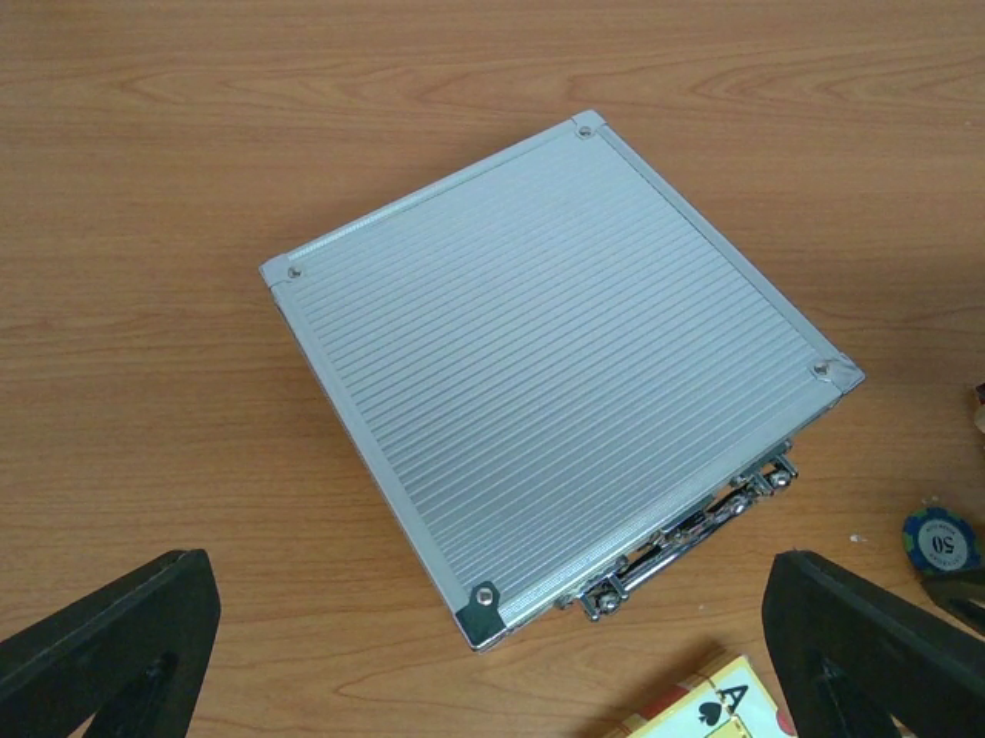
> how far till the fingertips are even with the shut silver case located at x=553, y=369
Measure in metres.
0.172 m forward.
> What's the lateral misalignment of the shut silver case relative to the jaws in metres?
It's 0.028 m right.
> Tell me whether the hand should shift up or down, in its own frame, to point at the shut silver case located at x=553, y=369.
Move the gripper down.
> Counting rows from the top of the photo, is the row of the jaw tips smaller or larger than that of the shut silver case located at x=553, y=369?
The row number is larger for the jaw tips.
